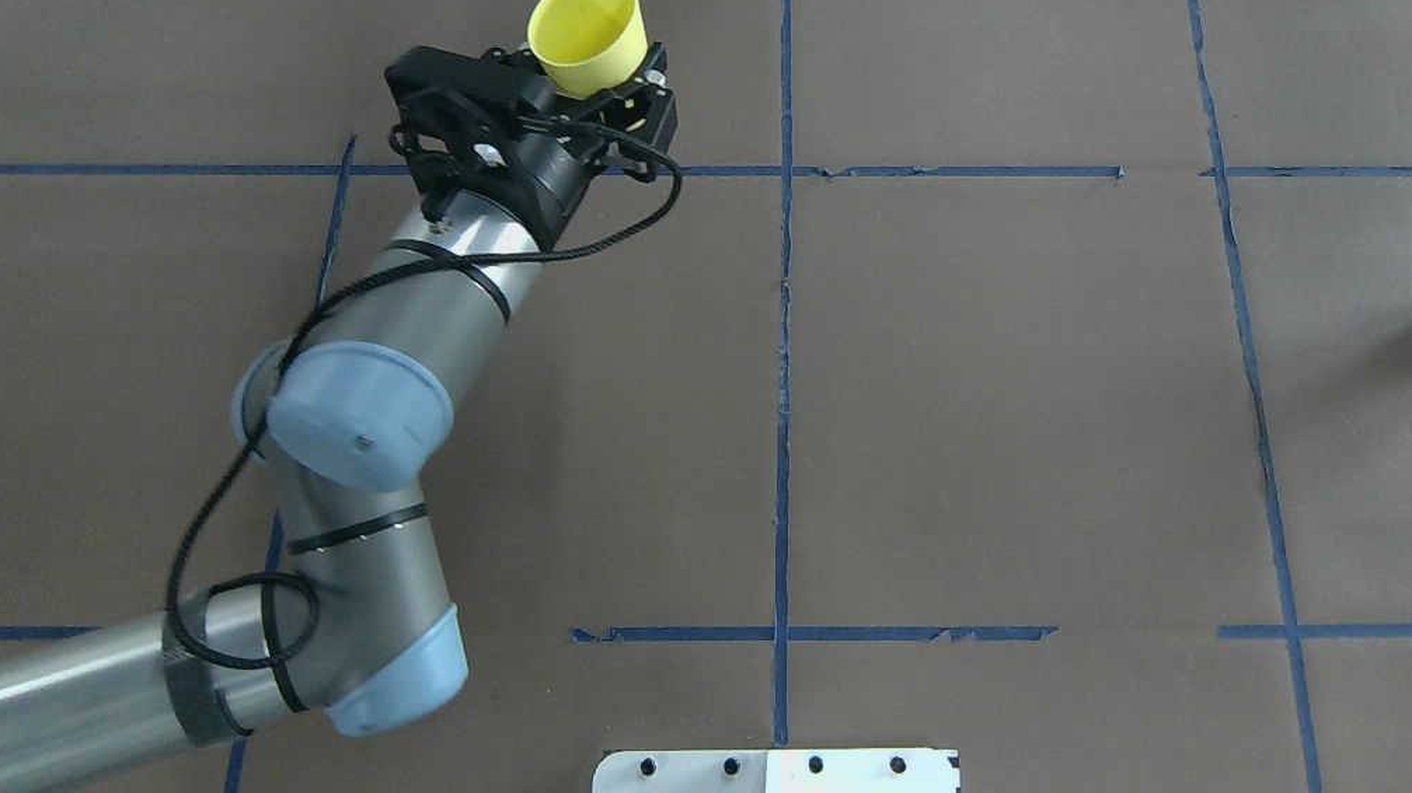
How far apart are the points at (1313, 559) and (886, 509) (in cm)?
34.2
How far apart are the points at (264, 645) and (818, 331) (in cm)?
46.9
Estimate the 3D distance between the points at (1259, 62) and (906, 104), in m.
0.343
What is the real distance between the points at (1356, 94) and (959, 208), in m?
0.404
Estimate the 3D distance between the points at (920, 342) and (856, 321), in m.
0.058
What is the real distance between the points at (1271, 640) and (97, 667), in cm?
76.8
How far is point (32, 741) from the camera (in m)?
0.478
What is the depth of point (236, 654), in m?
0.508
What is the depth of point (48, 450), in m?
0.799
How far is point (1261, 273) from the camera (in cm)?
86.3
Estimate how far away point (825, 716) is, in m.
0.736
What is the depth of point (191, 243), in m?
0.863
